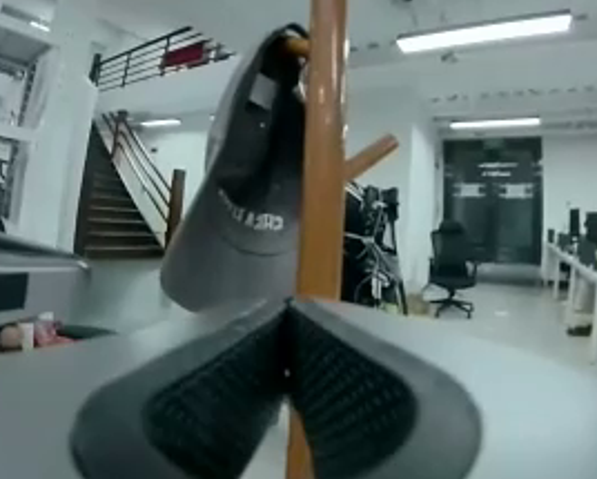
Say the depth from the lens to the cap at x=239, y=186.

Looks like 0.32 meters.

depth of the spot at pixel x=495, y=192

About 4.60 meters.

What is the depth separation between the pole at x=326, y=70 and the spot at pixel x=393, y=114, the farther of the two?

That's about 3.66 meters.

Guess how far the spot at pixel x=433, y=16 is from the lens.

It's about 2.19 meters away.

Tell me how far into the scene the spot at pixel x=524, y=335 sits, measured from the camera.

Looks like 3.16 meters.

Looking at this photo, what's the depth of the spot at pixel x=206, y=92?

4.33 meters from the camera.

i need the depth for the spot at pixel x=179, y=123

5.09 meters from the camera.

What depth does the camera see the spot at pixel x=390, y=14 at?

I'd estimate 2.25 meters.

